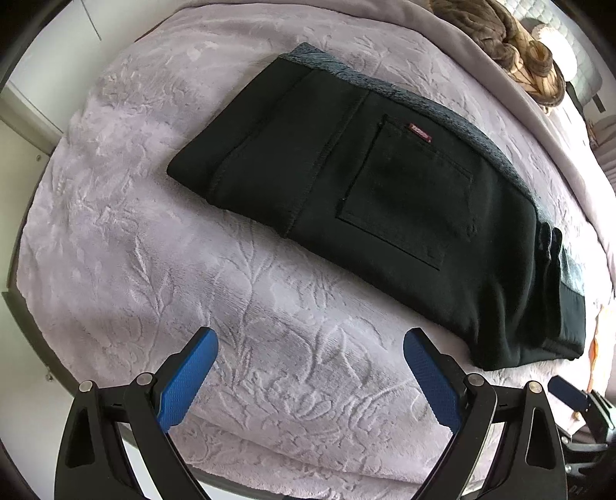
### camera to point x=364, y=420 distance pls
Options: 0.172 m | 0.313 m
0.172 m

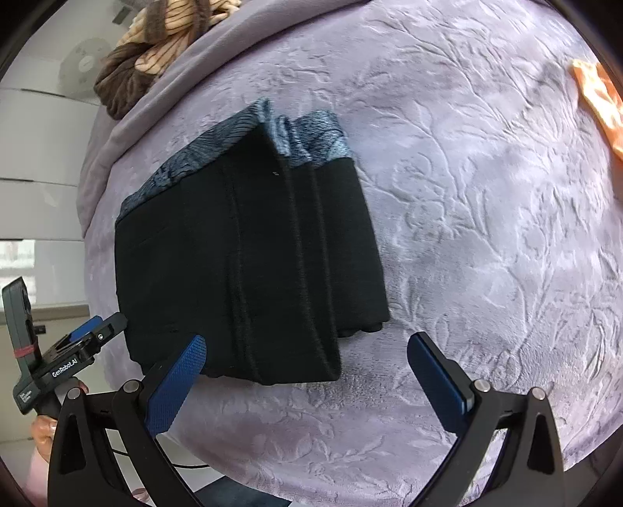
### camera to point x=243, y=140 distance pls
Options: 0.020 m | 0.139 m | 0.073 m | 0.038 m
0.139 m

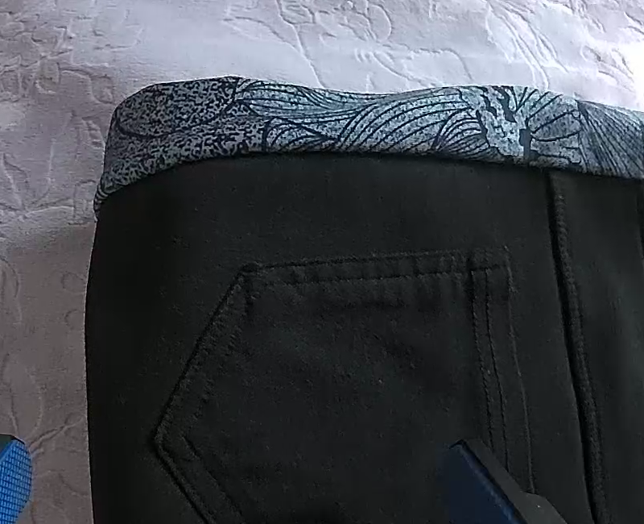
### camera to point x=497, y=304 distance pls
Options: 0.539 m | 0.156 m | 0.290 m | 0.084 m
0.156 m

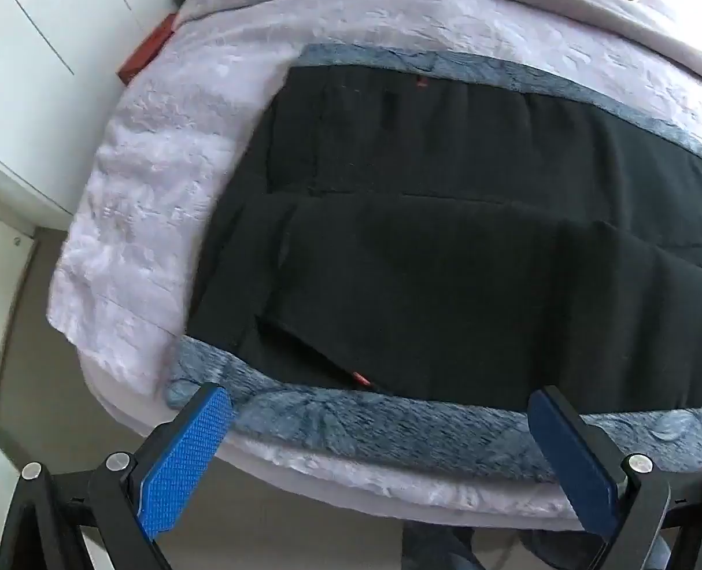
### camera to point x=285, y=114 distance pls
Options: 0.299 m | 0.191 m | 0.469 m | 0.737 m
0.299 m

